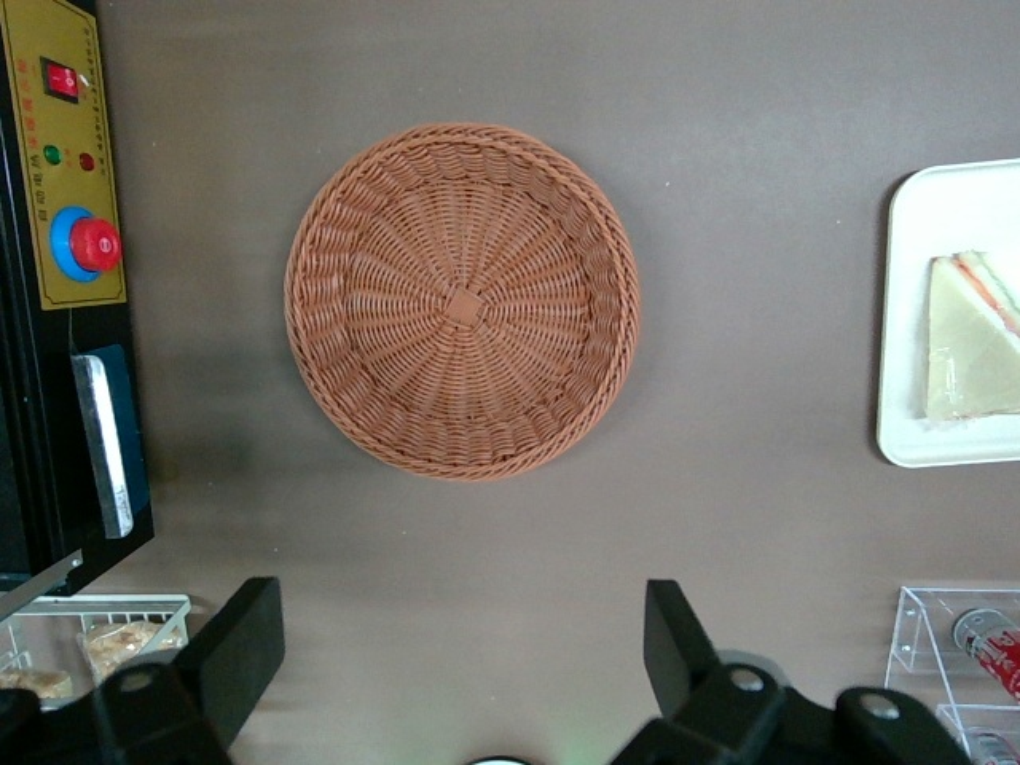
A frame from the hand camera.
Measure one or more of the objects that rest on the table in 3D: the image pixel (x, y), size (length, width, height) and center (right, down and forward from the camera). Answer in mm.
round wicker basket: [462, 300]; [283, 281, 57]; [-40, -64, 532] mm

